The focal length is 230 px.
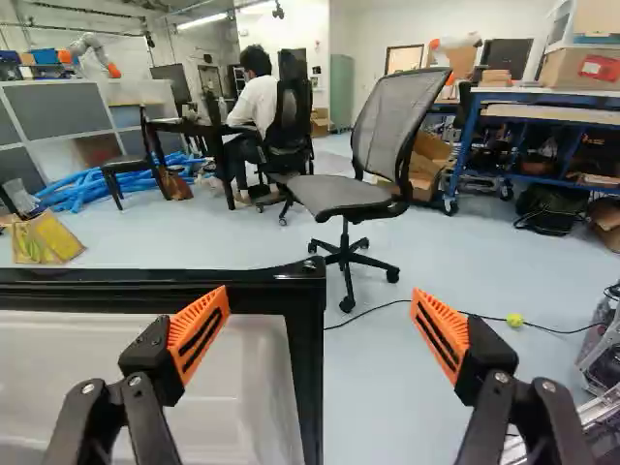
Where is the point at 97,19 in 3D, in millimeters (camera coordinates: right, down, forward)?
(-5390, -5409, 5248)

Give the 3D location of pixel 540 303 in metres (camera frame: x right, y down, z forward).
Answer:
(1.176, 0.327, 1.209)

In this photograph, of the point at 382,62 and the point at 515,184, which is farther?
the point at 382,62

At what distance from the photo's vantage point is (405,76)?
105.5 centimetres

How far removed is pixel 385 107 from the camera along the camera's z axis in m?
1.12

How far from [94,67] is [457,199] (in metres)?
4.67

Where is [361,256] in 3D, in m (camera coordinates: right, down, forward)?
(0.250, 0.083, 1.365)

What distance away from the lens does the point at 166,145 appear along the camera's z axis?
10.999 ft

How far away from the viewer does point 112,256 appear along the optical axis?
5.256ft

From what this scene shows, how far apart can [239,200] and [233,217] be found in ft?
0.96

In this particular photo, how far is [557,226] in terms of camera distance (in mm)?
1782

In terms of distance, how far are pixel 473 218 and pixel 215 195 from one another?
8.624 feet

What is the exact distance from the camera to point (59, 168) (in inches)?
96.66

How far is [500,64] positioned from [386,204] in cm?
656.1

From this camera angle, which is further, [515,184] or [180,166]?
[180,166]

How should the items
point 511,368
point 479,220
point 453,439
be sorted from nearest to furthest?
point 511,368
point 453,439
point 479,220

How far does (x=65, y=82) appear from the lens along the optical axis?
7.595ft

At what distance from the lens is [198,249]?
65.81 inches

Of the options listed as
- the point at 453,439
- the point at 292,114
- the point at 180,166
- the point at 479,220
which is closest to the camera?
the point at 453,439

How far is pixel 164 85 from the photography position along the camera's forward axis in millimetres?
3141

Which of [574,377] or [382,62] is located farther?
[382,62]

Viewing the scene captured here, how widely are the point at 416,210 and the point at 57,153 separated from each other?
12.577 feet

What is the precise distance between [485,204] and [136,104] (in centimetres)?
429.2
